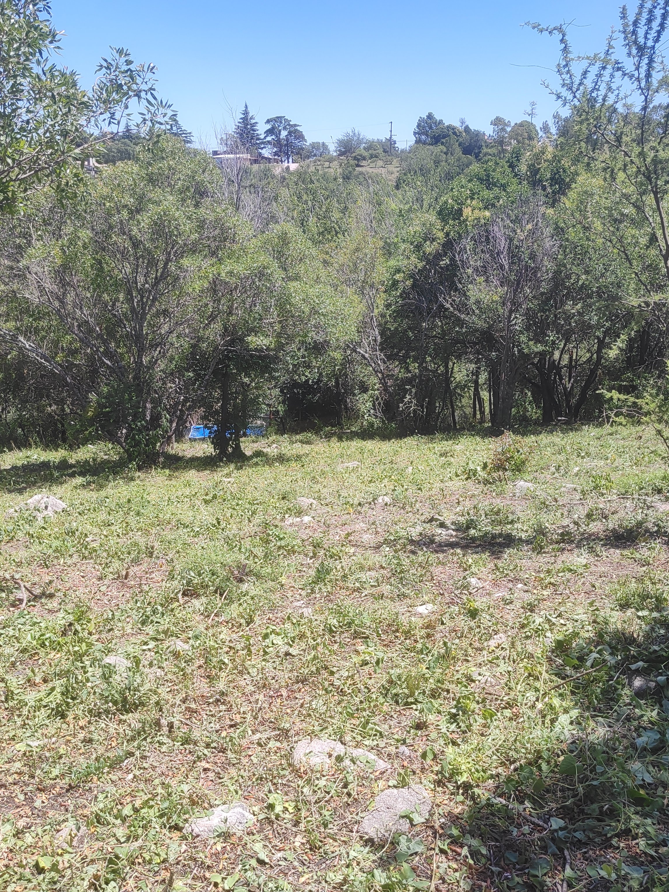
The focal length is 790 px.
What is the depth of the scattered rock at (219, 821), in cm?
263.0
